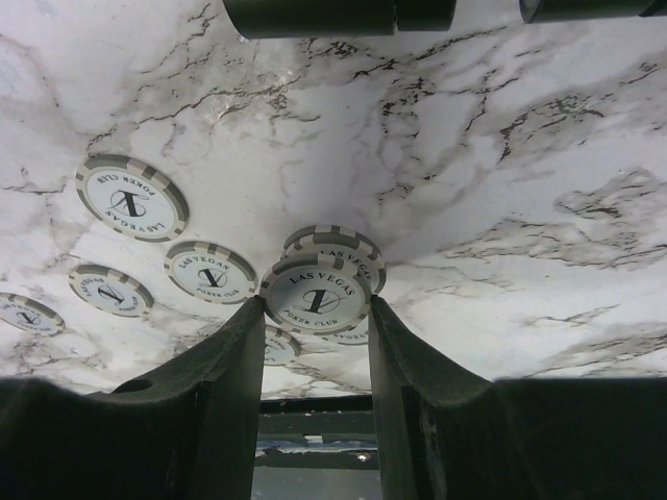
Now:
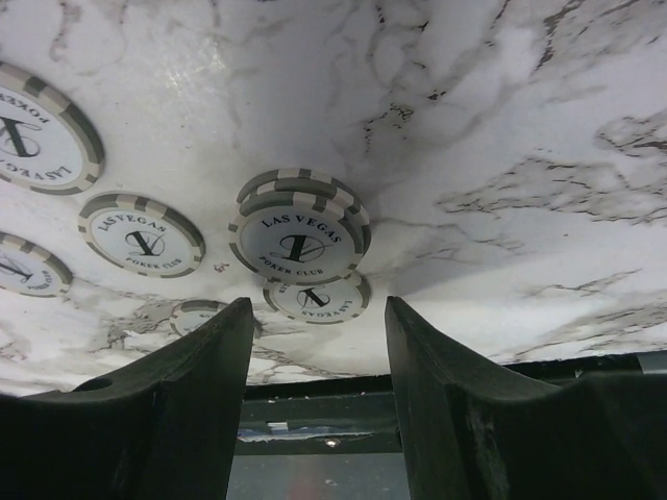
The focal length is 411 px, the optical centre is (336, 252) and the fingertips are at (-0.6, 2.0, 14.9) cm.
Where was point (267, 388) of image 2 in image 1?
[304, 401]
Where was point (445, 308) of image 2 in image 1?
[454, 335]
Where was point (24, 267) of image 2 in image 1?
[119, 293]
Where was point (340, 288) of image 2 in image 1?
[364, 314]
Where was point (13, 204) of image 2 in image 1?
[118, 248]
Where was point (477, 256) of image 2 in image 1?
[476, 292]
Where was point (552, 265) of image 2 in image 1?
[541, 300]
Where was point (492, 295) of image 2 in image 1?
[493, 324]
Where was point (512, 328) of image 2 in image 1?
[515, 353]
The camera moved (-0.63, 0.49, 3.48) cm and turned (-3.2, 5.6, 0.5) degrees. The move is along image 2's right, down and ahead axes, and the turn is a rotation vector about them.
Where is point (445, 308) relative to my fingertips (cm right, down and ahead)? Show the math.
Match in image 1: (454, 335)
Lens distortion: small
Without the rotation = (454, 335) rotated by (3.2, -5.6, -0.5) degrees = (411, 309)
Shift in x = 411 - 445 = -34 px
Pixels from centre = 411 - 336 = 75 px
Depth = (focal length * move right - pixels from centre * move ahead) / shift = (411 * (-0.63) - 75 * 3.48) / (-34) = (-258.93 - 261) / (-34) = -519.93 / (-34) = 15.3 cm
Right of the camera = (x - centre x) * depth / focal length = (445 - 336) * 15.3 / 411 = 4.1 cm
Down from the camera = (y - centre y) * depth / focal length = (308 - 252) * 15.3 / 411 = 2.1 cm
From the fingertips = (right, down, depth) - fingertips = (4.1, 2.1, 15.3) - (-0.6, 2.0, 14.9) = (4.7, 0.1, 0.4) cm
Would closing now pinch that exact spot? maybe
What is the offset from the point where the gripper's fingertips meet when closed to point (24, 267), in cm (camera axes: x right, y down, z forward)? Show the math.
Match in image 1: (119, 293)
Lens distortion: small
Without the rotation = (119, 293) rotated by (3.2, -5.6, -0.5) degrees = (66, 274)
Shift in x = 66 - 24 = 42 px
Pixels from centre = 66 - 336 = -270 px
Depth = (focal length * move right - pixels from centre * move ahead) / shift = (411 * (-0.63) - (-270) * 3.48) / 42 = (-258.93 - (-939.6)) / 42 = 680.67 / 42 = 16.2 cm
Right of the camera ~ -12.5 cm
Down from the camera ~ 0.6 cm
From the fingertips = (right, down, depth) - fingertips = (-12.5, 0.6, 16.2) - (-0.6, 2.0, 14.9) = (-11.9, -1.4, 1.3) cm
Would closing now pinch that exact spot? no
